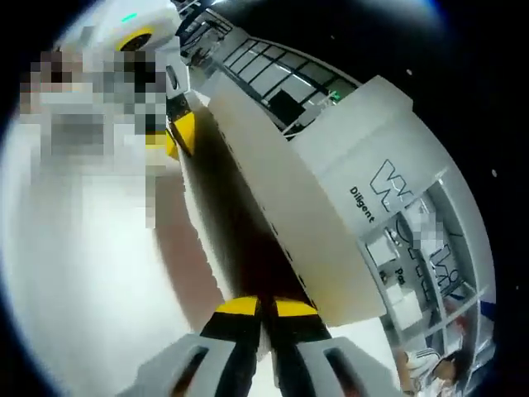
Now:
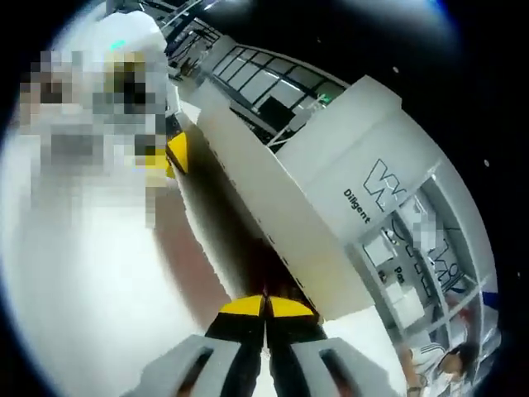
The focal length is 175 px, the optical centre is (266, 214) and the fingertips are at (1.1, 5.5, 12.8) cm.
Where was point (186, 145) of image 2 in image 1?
[194, 126]
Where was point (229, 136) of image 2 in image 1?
[240, 118]
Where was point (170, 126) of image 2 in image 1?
[178, 105]
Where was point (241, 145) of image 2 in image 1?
[254, 129]
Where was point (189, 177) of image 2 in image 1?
[194, 159]
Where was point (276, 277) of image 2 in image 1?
[277, 275]
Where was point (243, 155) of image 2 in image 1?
[256, 142]
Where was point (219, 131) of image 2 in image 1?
[230, 112]
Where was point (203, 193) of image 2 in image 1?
[207, 176]
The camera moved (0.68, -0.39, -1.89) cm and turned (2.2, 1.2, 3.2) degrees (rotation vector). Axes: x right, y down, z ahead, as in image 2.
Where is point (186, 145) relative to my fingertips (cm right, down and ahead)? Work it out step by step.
Same point in image 1: (194, 126)
Lens distortion: too large to triangulate
Estimated depth ≈ 16.0 cm
Right of the camera ≈ -8.4 cm
Down from the camera ≈ -7.2 cm
From the fingertips = (right, down, depth) − fingertips = (-8.4, -7.2, 16.0) − (1.1, 5.5, 12.8) = (-9.5, -12.7, 3.2) cm
Between the fingers? no
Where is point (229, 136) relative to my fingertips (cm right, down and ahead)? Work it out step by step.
Same point in image 1: (240, 118)
Lens distortion: too large to triangulate
Estimated depth ≈ 14.2 cm
Right of the camera ≈ -3.3 cm
Down from the camera ≈ -6.9 cm
From the fingertips = (right, down, depth) − fingertips = (-3.3, -6.9, 14.2) − (1.1, 5.5, 12.8) = (-4.4, -12.4, 1.4) cm
Between the fingers? no
